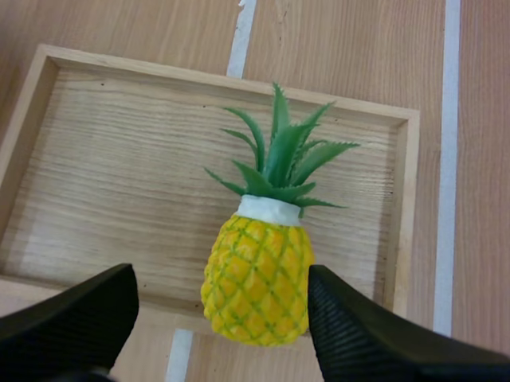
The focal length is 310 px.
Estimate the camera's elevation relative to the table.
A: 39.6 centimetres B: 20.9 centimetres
B
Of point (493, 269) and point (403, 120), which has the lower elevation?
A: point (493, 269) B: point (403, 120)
A
